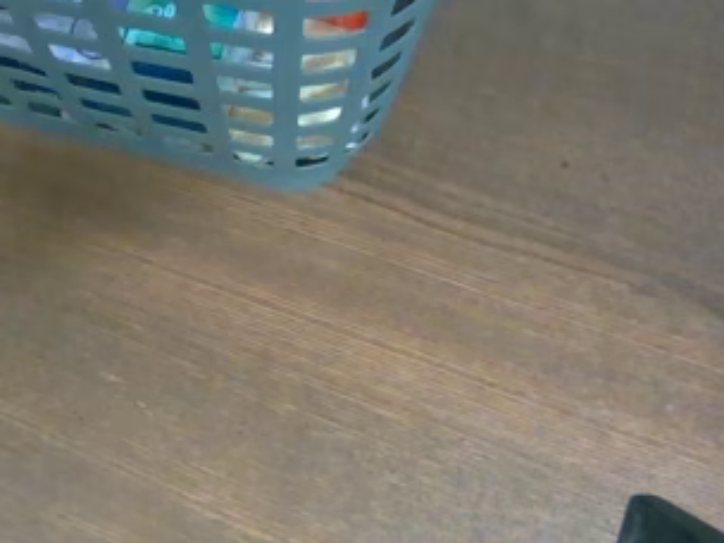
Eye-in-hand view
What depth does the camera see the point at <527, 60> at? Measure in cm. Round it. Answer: ~47 cm
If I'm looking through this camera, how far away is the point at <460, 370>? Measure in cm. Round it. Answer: ~40 cm
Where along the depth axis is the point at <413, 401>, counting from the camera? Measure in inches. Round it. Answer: ~15 in
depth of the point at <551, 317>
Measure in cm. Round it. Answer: ~41 cm
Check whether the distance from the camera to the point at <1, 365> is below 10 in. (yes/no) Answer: No
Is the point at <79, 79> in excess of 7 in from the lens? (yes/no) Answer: Yes
